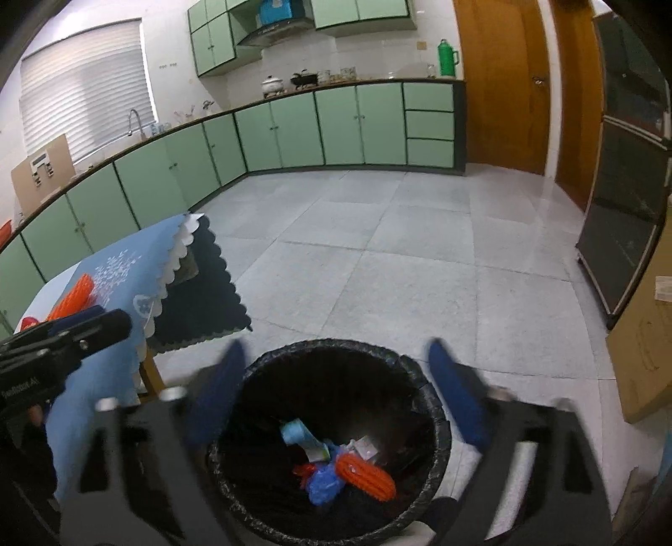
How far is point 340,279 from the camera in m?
0.991

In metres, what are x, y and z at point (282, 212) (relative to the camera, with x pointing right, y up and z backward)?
(-0.346, 0.391, -1.566)

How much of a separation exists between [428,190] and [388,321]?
111.7 centimetres

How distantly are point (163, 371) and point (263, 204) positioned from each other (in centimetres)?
132.7

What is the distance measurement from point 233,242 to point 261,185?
0.962m

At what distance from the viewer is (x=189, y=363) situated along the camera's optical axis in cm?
75.5

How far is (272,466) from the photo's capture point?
367mm

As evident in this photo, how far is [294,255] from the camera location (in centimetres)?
116.7

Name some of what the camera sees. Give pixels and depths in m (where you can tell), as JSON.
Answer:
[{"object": "black liner", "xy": [437, 420], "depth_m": 0.280}, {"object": "blue milk carton", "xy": [300, 437], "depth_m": 0.416}, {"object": "crumpled blue bag", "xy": [326, 483], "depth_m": 0.363}, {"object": "orange foam net", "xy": [366, 471]}, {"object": "blue snowflake cloth", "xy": [118, 269], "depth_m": 0.298}]

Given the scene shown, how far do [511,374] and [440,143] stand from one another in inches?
66.06

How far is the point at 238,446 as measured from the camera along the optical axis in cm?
31.8

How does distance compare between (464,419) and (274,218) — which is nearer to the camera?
(464,419)

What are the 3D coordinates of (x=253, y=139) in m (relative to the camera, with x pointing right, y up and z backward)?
(-0.822, 1.330, -2.189)

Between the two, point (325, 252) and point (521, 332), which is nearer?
point (521, 332)

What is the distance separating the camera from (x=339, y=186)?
5.827ft

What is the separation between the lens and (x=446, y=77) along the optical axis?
1328mm

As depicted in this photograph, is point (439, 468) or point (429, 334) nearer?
point (439, 468)

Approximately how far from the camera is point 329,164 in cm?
210.8
